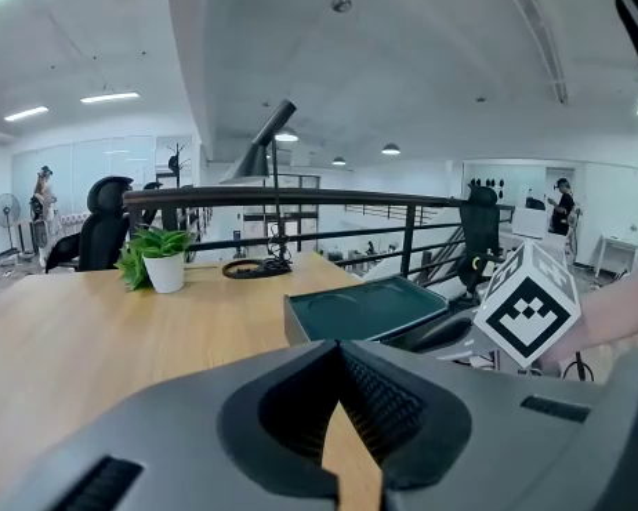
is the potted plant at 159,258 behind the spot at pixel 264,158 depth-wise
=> No
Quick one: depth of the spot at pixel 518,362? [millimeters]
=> 118
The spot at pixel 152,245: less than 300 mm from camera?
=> No
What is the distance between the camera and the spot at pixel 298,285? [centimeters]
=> 58.5
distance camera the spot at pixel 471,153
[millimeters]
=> 4175
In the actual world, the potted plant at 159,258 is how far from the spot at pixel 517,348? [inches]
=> 25.6
